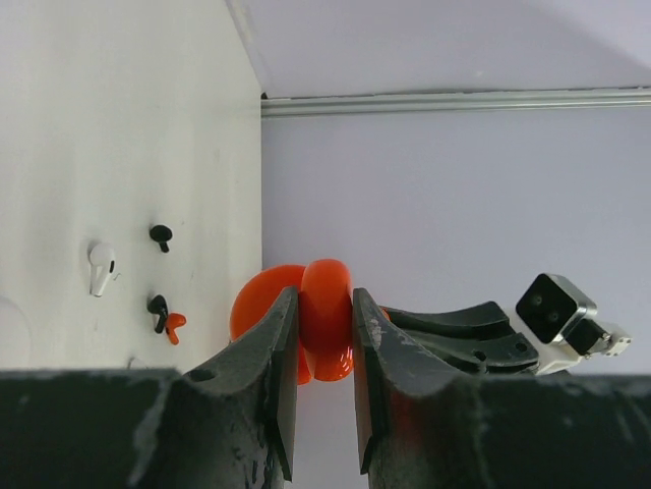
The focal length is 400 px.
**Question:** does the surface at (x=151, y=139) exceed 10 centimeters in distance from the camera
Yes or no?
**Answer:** yes

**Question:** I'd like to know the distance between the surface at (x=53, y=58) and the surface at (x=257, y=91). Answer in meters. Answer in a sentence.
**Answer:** Measured point to point, the surface at (x=53, y=58) and the surface at (x=257, y=91) are 0.606 meters apart.

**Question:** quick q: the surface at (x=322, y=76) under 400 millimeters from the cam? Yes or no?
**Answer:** no

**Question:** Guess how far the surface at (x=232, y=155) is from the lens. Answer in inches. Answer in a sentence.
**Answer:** The surface at (x=232, y=155) has a depth from the camera of 22.5 inches.

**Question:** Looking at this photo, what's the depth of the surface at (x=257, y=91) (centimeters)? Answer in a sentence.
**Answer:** The surface at (x=257, y=91) sits 78.4 centimeters from the camera.

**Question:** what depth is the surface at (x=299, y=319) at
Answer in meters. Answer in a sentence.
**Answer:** Looking through the camera, the surface at (x=299, y=319) is about 0.143 meters away.

